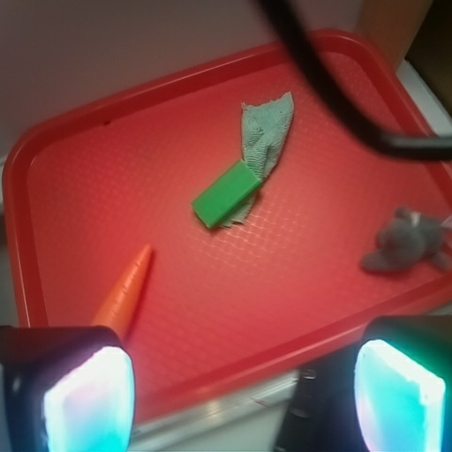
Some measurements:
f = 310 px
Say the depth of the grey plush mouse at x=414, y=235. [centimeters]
25.0 centimeters

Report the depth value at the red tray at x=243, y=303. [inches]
10.6 inches

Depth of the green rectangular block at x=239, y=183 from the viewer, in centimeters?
28.0 centimeters

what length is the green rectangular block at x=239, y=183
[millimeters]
63 millimeters

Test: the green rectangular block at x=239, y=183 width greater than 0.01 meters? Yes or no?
yes

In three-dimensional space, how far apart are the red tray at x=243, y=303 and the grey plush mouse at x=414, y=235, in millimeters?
154 millimeters

